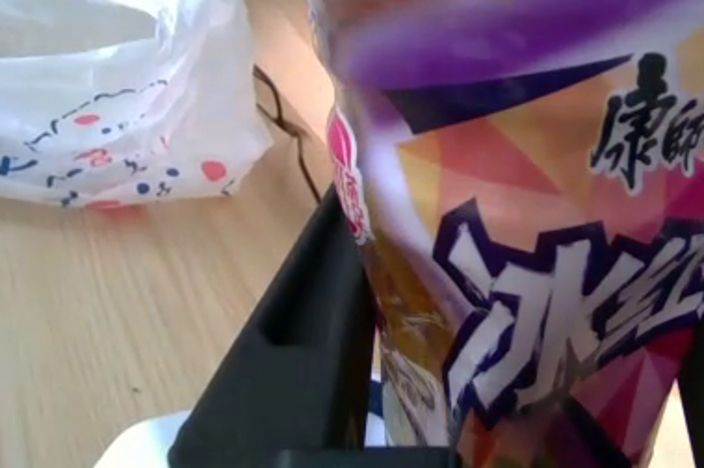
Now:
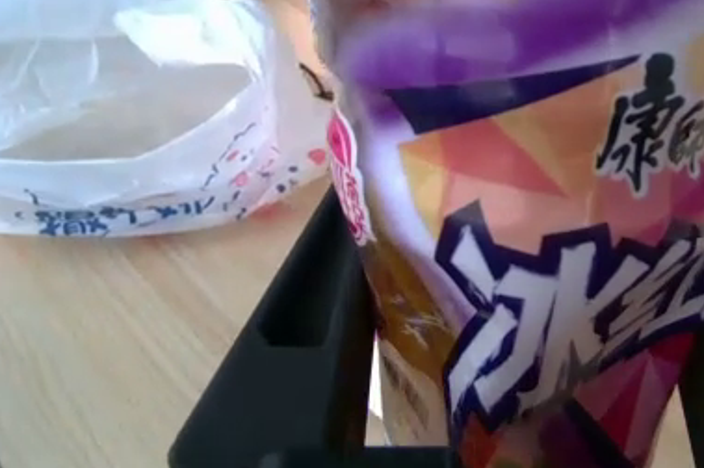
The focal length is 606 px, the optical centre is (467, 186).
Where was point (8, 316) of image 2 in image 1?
out of view
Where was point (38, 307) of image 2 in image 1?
out of view
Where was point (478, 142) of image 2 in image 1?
moved
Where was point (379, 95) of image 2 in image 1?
on the gripper
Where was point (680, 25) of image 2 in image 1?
on the gripper
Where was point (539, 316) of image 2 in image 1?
moved
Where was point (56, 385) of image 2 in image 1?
out of view
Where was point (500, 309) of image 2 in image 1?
moved
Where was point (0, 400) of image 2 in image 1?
out of view
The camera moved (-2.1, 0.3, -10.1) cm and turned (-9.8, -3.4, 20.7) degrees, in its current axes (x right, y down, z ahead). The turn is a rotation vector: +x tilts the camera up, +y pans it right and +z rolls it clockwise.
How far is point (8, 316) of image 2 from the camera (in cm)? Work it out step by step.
Same point in image 1: out of view, so can't triangulate
Estimated depth ≈ 32.3 cm
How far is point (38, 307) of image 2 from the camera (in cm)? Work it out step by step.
Same point in image 1: out of view, so can't triangulate
Estimated depth ≈ 33.3 cm
